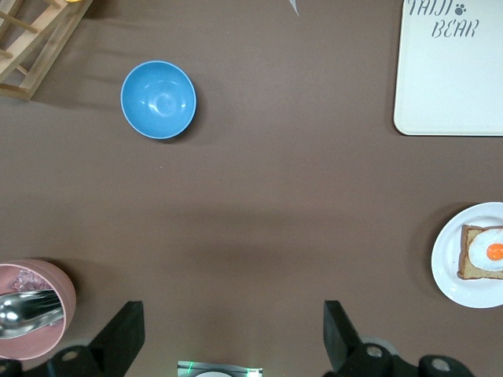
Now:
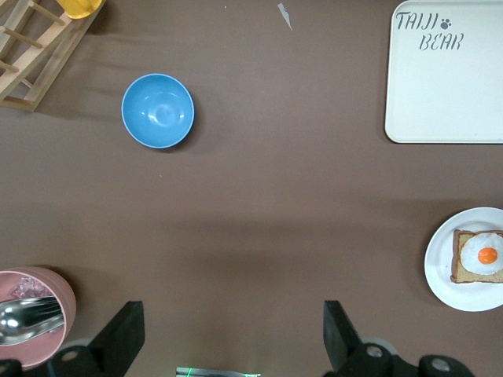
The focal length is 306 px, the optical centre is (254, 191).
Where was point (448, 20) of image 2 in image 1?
[463, 6]
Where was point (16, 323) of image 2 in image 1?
[15, 316]
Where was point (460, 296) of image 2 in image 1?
[467, 292]
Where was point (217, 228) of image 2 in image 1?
[219, 221]
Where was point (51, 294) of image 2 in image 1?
[50, 288]
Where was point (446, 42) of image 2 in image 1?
[460, 29]
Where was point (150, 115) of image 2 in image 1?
[150, 104]
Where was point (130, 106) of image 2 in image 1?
[130, 95]
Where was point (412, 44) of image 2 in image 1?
[424, 31]
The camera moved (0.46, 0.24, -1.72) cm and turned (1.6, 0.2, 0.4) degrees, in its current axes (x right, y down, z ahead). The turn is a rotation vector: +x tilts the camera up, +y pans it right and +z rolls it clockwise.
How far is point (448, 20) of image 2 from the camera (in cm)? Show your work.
In image 1: (463, 6)
Lens distortion: small
Corrected for the turn = (463, 6) rotated by (-1.6, -0.2, -0.4) degrees = (457, 16)
Parallax in x = 457 − 448 = 9 px, too small to triangulate
Depth ≈ 57.7 cm
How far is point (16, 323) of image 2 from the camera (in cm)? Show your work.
In image 1: (15, 316)
Lens distortion: small
Corrected for the turn = (15, 316) rotated by (-1.6, -0.2, -0.4) degrees = (11, 328)
Parallax in x = 11 − 16 = -5 px, too small to triangulate
Depth ≈ 59.7 cm
